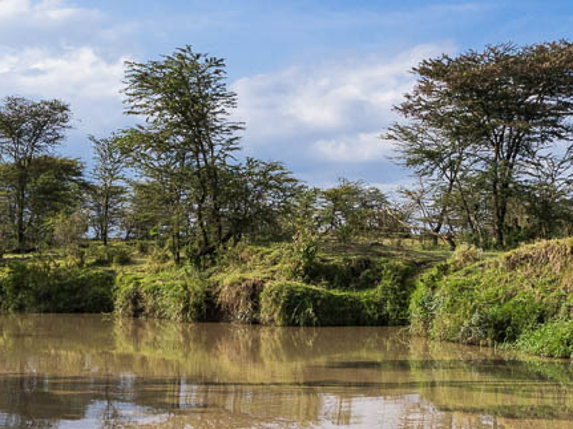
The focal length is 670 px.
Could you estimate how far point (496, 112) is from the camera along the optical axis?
2410 centimetres

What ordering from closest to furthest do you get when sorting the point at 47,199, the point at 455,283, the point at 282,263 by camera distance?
the point at 455,283
the point at 282,263
the point at 47,199

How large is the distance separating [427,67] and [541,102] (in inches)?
146

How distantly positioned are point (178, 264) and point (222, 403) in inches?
629

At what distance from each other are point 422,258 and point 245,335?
6.92 m

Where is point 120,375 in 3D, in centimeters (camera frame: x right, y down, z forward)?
(-252, 245, 988)

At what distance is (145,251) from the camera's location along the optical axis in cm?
2869

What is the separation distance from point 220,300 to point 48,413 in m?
13.8

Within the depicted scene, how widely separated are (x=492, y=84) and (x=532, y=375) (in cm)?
1417

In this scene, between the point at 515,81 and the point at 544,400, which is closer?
the point at 544,400

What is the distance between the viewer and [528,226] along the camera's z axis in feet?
80.0

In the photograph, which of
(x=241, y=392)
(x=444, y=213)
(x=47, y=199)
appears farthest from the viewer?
(x=47, y=199)

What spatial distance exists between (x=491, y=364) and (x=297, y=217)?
12765 millimetres

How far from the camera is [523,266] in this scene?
17.1 metres

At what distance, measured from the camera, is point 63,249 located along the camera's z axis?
98.3 feet

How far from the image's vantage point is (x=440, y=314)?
17111 millimetres

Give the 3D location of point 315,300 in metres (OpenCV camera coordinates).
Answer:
(0.74, 2.45, 19.32)

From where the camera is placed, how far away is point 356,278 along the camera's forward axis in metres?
20.7

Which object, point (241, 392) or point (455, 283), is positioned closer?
point (241, 392)

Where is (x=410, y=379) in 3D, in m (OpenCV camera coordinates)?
(1.78, 2.48, 10.49)

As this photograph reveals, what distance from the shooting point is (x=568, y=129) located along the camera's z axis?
24113 mm

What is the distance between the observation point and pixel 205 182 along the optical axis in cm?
2347

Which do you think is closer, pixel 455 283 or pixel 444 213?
pixel 455 283
